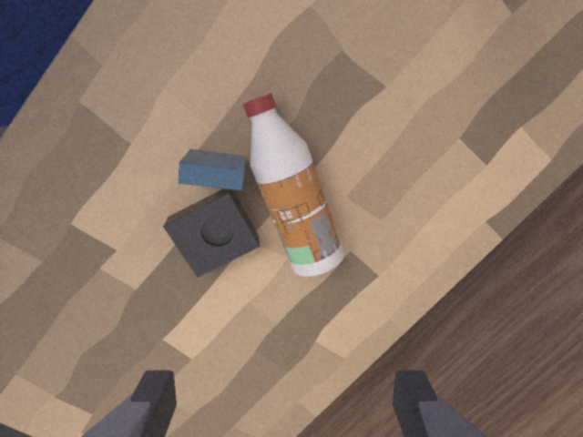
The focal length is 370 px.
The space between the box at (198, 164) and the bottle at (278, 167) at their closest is 0.2 inches.
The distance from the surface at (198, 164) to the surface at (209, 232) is 3.8 inches.
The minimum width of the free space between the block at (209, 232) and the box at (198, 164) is 0.6 inches.
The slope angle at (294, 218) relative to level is 15°.
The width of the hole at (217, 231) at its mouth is 1.4 inches.
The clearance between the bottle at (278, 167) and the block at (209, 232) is 0.9 inches.
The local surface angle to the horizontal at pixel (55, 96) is 0°.
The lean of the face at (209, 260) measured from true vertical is 90°.
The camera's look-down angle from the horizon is 69°.
